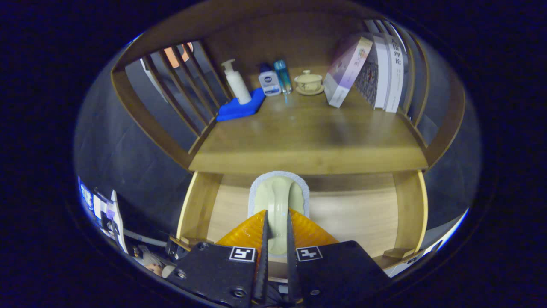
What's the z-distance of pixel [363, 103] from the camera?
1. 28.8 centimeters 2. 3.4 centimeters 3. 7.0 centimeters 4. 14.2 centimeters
1
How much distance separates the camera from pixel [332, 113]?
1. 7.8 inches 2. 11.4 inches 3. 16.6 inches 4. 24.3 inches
2
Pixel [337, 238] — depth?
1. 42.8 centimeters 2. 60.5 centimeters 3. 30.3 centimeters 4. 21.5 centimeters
4
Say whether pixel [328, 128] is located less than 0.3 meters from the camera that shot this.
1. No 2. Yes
2
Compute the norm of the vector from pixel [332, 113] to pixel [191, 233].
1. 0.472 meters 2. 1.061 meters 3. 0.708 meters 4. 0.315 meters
1
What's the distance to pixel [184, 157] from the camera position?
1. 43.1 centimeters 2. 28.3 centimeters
2
